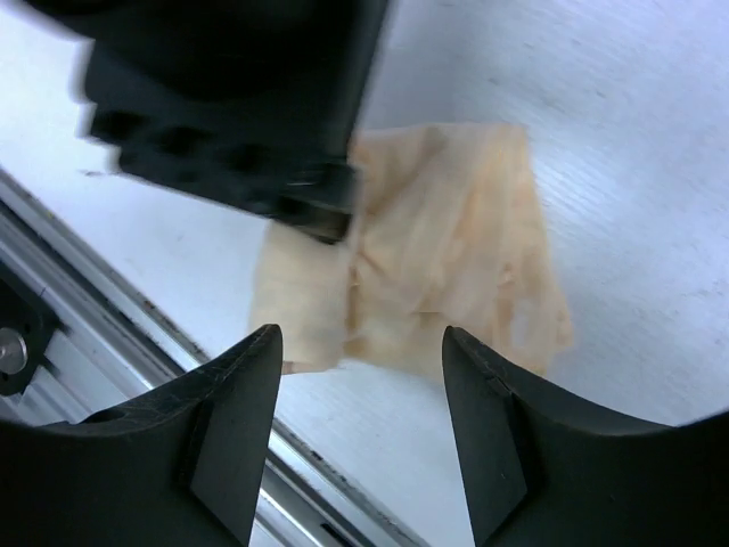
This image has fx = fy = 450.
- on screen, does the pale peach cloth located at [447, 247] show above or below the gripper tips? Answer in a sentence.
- The pale peach cloth located at [447, 247] appears above the gripper tips in the 2D image.
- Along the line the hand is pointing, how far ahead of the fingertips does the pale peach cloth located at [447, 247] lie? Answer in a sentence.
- The approach depth from the fingertips to the pale peach cloth located at [447, 247] is about 4.8 centimetres.
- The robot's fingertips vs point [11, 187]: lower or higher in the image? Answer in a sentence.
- In the image, the robot's fingertips appear lower than point [11, 187].
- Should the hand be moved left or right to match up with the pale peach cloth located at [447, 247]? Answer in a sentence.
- Horizontally, the pale peach cloth located at [447, 247] is offset from the gripper to the right.
